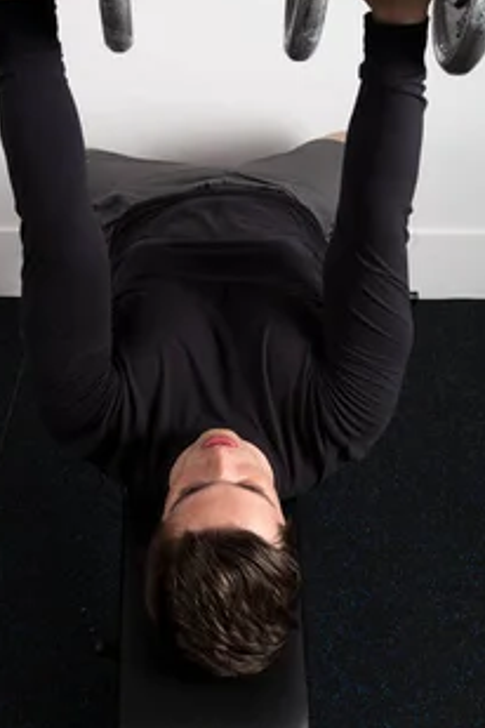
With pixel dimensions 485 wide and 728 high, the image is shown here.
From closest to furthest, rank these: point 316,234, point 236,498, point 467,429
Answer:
point 236,498 → point 316,234 → point 467,429

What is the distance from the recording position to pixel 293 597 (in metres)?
1.02

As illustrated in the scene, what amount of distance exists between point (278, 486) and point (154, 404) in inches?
6.5

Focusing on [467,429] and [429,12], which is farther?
[467,429]

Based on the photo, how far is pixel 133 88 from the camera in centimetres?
188

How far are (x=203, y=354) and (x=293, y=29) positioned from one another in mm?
372

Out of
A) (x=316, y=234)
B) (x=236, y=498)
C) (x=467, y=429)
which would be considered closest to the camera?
(x=236, y=498)

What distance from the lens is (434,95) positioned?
6.22 ft

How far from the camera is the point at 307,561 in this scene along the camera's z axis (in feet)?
5.45

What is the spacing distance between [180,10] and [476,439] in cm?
89

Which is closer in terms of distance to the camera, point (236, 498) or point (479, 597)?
point (236, 498)

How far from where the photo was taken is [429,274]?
2138 millimetres

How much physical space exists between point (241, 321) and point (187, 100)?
0.78 meters

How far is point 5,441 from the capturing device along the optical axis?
6.04 ft

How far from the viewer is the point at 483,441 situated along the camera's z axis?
6.10 feet

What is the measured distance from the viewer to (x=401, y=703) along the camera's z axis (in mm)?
1476

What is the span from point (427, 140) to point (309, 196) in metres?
0.45

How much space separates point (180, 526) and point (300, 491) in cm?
24

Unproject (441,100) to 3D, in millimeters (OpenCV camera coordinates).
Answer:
(353, -469, 1905)

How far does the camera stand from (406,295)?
3.87 ft

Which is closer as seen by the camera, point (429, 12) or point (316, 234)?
point (429, 12)

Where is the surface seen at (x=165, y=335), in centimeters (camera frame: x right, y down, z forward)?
(-9, -3, 122)

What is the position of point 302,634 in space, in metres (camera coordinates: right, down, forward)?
(0.06, 0.29, 1.14)
